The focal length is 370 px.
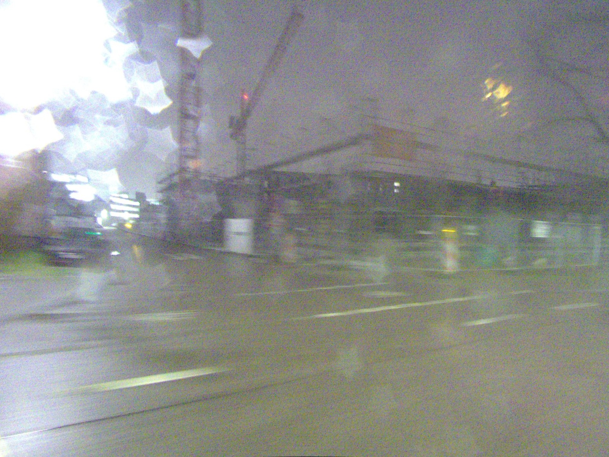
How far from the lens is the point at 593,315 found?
7065 millimetres

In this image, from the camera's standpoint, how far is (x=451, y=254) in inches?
483

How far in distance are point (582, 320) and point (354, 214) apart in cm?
1963

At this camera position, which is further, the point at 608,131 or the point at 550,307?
the point at 608,131

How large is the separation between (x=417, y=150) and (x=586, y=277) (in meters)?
12.3

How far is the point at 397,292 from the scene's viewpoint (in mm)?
9030

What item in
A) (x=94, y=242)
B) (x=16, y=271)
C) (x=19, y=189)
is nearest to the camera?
(x=16, y=271)

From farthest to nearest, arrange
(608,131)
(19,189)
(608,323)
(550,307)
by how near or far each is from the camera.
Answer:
(608,131) → (19,189) → (550,307) → (608,323)

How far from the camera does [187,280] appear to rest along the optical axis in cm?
1063

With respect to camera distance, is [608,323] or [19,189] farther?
[19,189]

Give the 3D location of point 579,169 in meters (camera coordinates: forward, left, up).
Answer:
(32.95, -24.44, 5.07)

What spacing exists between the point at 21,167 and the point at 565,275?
73.8 feet

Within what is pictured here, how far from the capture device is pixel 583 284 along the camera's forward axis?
10.7 metres

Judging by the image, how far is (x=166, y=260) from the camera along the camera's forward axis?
16.8 metres

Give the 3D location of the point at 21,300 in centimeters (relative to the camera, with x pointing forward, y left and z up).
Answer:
(786, 586, -144)

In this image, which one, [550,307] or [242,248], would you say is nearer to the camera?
[550,307]

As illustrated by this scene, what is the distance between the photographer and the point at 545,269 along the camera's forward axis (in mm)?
14425

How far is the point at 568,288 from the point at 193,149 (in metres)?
42.0

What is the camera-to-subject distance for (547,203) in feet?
109

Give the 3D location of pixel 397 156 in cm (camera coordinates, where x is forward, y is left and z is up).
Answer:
(2209, -550, 409)

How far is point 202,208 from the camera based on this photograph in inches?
1744

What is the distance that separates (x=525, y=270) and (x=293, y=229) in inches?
350

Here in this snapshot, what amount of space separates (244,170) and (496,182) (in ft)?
73.2
